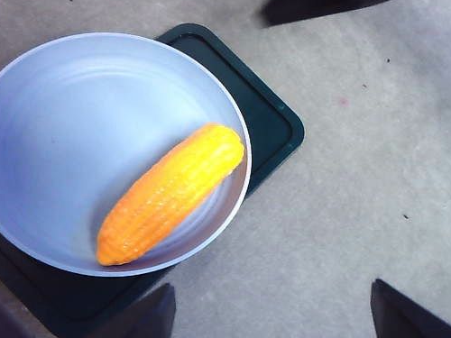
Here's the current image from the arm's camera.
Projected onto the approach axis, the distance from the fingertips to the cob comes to 16.9cm.
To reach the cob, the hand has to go left.
